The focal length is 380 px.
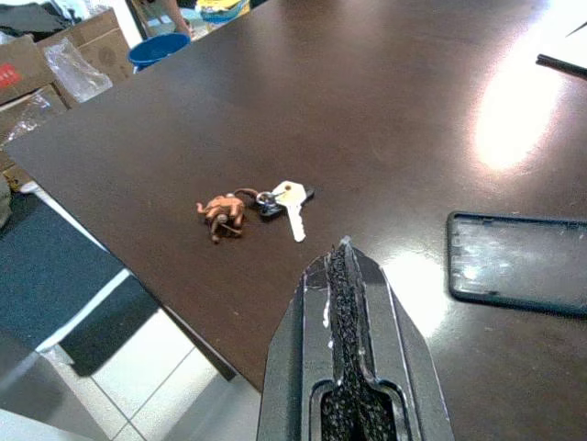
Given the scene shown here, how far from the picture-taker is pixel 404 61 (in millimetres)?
414

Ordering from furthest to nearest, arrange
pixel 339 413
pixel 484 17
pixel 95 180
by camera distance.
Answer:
1. pixel 484 17
2. pixel 95 180
3. pixel 339 413

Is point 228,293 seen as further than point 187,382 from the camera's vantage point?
No

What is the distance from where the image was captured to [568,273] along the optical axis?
206 mm

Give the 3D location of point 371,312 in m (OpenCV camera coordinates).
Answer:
(0.015, 0.020, 0.077)

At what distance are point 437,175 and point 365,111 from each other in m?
0.111

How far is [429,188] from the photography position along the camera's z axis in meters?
0.267

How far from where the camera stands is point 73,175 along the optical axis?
1.170 ft

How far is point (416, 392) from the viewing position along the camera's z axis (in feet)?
0.207

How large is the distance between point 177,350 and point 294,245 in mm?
822

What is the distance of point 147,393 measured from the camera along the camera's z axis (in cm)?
87.2

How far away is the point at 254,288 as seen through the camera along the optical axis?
23.1 centimetres

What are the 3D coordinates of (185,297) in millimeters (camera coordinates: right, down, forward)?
(-70, 49, 234)

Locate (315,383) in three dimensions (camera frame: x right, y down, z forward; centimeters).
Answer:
(0.3, 2.9, 6.5)

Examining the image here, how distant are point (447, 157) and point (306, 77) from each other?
0.203 m

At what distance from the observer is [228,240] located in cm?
26.1

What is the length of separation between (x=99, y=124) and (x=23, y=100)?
46.50 inches

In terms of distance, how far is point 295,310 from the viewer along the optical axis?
83mm

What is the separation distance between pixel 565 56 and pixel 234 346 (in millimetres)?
398

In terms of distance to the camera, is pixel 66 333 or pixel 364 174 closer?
pixel 364 174

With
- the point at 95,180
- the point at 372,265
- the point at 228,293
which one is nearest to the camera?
the point at 372,265

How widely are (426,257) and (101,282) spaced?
1.125m

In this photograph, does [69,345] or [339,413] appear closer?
[339,413]
